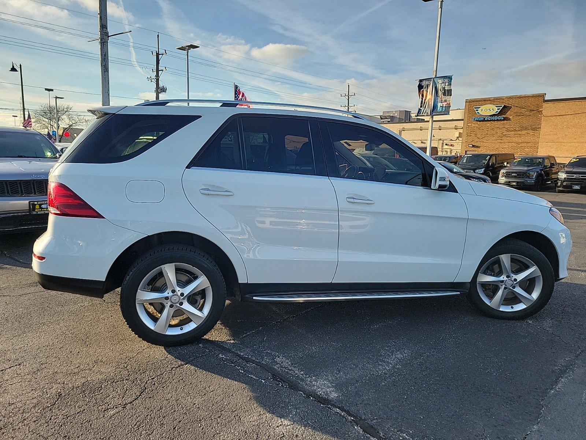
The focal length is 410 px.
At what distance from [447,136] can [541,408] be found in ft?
155

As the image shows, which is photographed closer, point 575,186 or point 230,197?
point 230,197

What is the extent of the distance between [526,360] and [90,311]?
385cm

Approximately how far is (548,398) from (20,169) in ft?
22.7

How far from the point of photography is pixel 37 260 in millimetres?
3078

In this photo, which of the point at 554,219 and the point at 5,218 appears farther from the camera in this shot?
the point at 5,218

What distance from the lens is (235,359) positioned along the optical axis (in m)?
3.09

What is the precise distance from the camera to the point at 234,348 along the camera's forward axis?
129 inches

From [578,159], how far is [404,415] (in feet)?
72.2

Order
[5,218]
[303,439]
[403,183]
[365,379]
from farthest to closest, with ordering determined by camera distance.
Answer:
[5,218], [403,183], [365,379], [303,439]

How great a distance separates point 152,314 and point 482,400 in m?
2.48

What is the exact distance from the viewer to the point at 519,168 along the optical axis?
68.8 ft

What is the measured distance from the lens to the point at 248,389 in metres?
2.71

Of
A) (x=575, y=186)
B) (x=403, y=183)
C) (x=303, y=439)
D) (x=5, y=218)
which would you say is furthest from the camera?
(x=575, y=186)

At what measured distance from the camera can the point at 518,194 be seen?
4.06 meters

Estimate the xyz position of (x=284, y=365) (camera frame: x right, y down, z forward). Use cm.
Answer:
(-7, 107, 300)

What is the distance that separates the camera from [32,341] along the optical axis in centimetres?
330

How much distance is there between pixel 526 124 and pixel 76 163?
132ft

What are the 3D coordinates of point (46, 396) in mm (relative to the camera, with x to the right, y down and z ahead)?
(-1550, 1112, 2566)

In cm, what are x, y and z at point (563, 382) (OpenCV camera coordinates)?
(191, 115, 289)

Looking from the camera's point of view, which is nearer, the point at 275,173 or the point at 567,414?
the point at 567,414

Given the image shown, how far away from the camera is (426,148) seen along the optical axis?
131 feet

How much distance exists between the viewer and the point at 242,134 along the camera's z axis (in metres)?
3.37
